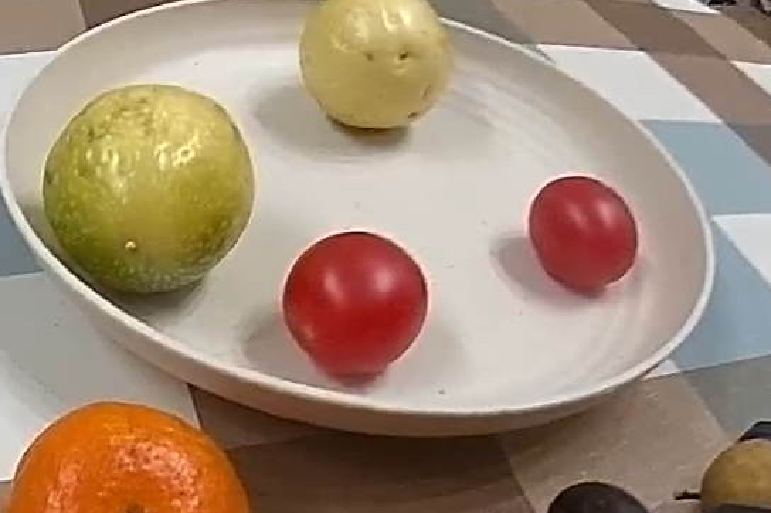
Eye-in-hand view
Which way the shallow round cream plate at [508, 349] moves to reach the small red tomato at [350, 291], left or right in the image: left.
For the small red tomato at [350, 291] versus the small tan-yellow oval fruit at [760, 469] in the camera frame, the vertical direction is up.
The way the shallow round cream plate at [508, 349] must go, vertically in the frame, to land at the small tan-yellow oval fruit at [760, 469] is down.
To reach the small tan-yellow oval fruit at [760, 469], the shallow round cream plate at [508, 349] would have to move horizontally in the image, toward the right.
